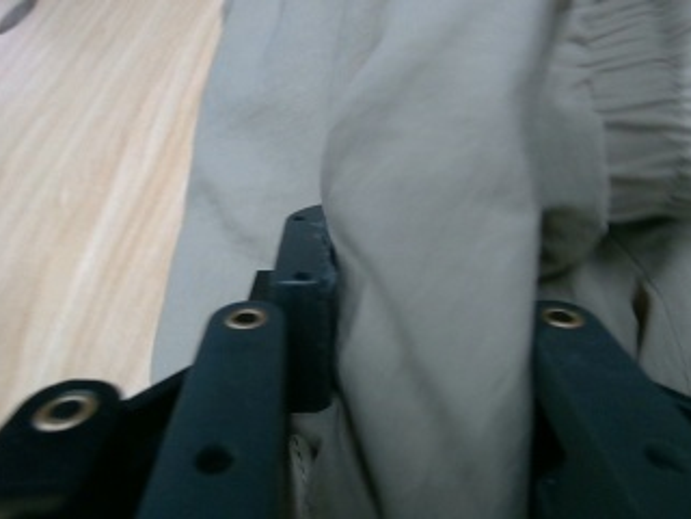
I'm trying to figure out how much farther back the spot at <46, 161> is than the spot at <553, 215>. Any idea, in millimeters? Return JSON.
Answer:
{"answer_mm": 173}
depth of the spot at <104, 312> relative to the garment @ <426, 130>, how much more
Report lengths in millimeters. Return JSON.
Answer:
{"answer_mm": 100}
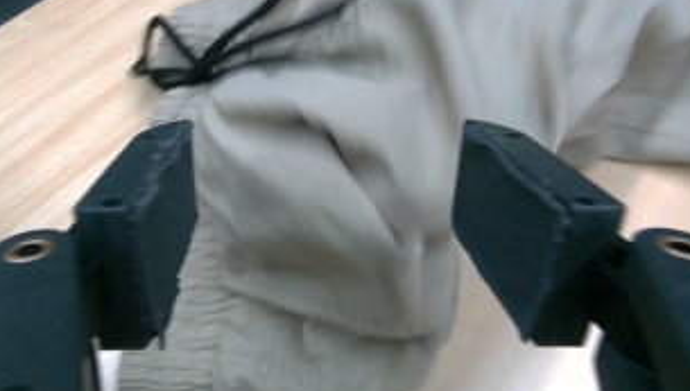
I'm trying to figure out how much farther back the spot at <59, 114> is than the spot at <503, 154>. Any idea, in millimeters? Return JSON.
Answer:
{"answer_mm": 218}
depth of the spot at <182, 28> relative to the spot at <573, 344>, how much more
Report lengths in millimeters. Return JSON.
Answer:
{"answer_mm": 237}
